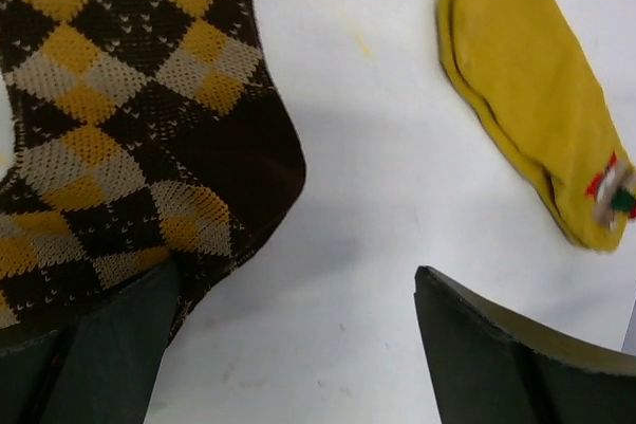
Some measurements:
Is the mustard-yellow sock at (545,106)'s pixel x-coordinate greater than half the image width? yes
If this photo were turned upside down, would the mustard-yellow sock at (545,106) show up to the left or right of the brown-and-tan diamond-check sock at (113,147)? left
Assuming they are the same real size, which would fill less of this camera's frame, the mustard-yellow sock at (545,106) or the brown-and-tan diamond-check sock at (113,147)? the mustard-yellow sock
Moving the brown-and-tan diamond-check sock at (113,147) and the mustard-yellow sock at (545,106) only sideways so that one eclipses the other as seen from the camera, which does the eclipsing, the mustard-yellow sock at (545,106) or the brown-and-tan diamond-check sock at (113,147)? the brown-and-tan diamond-check sock
Which way, right or left, is the wrong direction to pan the camera to centre the brown-and-tan diamond-check sock at (113,147)? right
